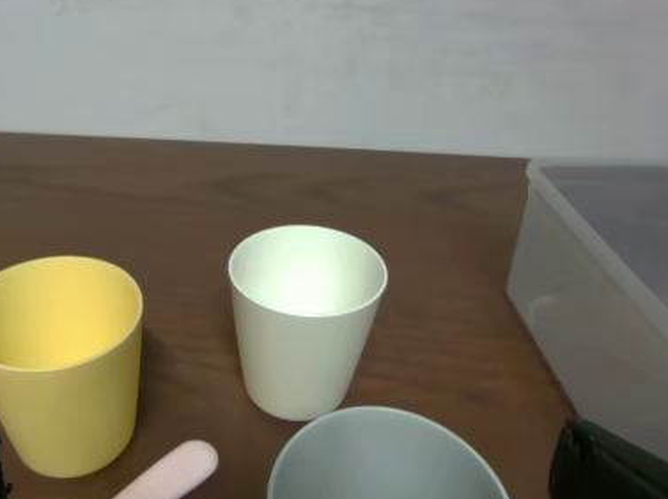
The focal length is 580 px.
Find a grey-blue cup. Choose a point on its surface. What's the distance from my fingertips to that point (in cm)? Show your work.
Where the fingertips would meet: pixel (260, 454), depth ≈ 9.5 cm
Grey-blue cup: pixel (387, 496), depth ≈ 21.9 cm
Ahead = object depth - fingertip depth = 21.9 - 9.5 = 12.4 cm
Right of the fingertips ≈ 4.7 cm
Down from the fingertips ≈ 6.0 cm
Straight-line distance = √(ahead² + right² + down²) = √(12.4² + 4.7² + 6.0²) = 14.6 cm
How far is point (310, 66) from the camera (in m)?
0.553
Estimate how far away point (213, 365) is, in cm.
33.9
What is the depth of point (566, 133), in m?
0.586
